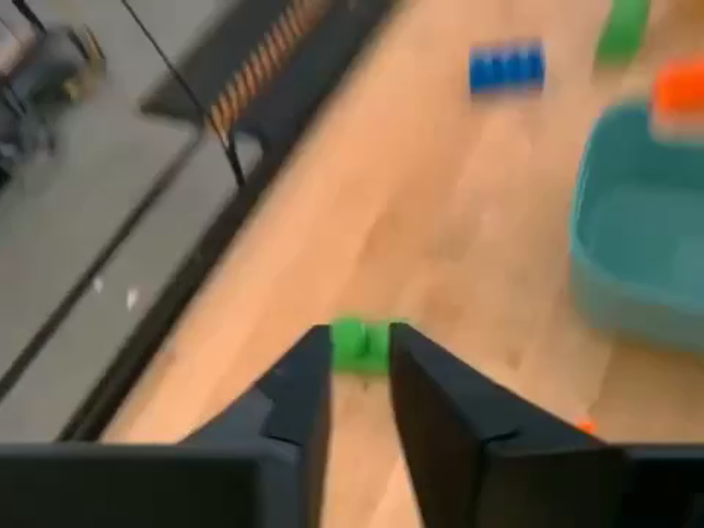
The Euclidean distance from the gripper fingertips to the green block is 19.7 cm.
